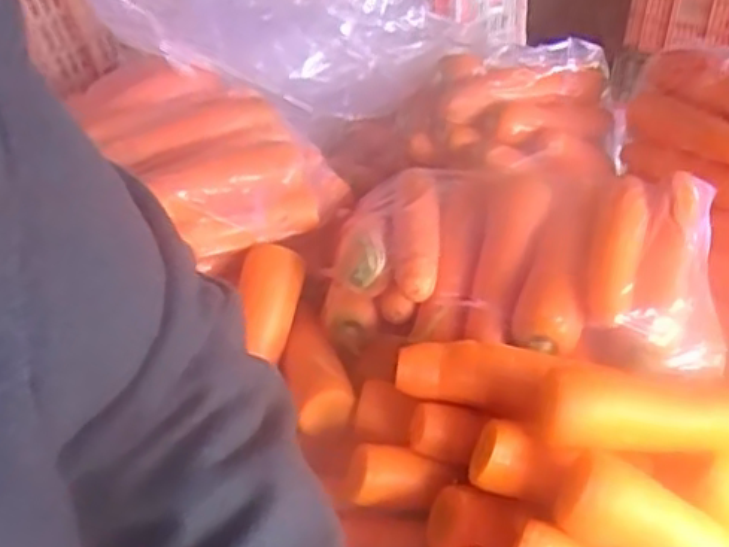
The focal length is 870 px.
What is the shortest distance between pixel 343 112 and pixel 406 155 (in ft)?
0.288

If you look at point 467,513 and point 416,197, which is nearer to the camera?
point 467,513

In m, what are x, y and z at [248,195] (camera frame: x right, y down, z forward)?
(-0.094, -0.064, 0.714)

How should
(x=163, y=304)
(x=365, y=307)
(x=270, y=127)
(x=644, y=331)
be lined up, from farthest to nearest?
(x=270, y=127) → (x=365, y=307) → (x=644, y=331) → (x=163, y=304)

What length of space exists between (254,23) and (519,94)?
0.305m

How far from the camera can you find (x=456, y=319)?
69.6 centimetres

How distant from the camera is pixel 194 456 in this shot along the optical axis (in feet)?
1.155

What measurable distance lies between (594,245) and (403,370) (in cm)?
20.2

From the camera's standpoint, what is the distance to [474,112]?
0.942m

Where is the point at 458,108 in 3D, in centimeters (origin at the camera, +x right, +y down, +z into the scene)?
(10.4, -18.3, 94.8)

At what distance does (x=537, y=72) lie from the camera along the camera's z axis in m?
0.967

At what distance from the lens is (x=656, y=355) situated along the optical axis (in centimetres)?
66.7

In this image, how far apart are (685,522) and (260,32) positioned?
66.8 centimetres

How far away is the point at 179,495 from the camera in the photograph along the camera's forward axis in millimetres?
344

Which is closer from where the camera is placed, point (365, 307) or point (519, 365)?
point (519, 365)

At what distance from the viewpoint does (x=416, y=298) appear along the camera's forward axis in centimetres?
71.6

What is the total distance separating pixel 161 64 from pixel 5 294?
726mm

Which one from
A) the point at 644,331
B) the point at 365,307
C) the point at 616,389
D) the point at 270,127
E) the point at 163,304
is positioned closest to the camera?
the point at 163,304

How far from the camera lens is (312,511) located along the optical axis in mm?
348

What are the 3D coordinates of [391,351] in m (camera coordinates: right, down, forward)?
(0.023, 0.064, 0.722)

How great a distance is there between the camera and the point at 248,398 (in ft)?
1.220

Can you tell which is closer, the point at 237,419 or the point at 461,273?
the point at 237,419

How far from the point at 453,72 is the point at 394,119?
0.099 metres
